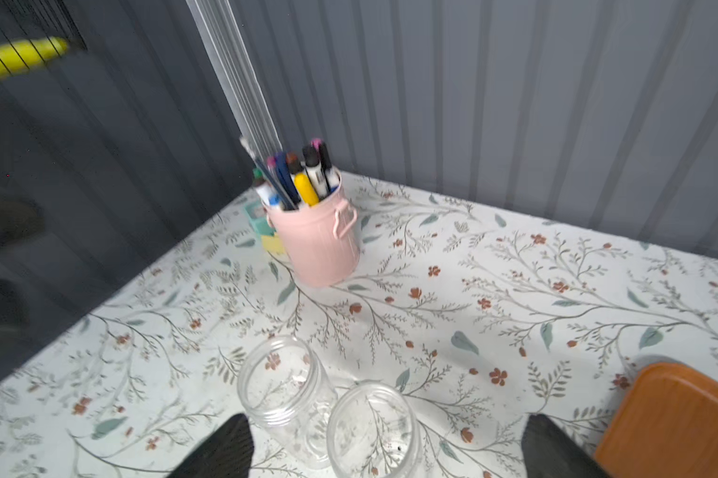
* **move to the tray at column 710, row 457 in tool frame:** Right by 9.6 inches / down by 6.0 inches / forward by 3.7 inches
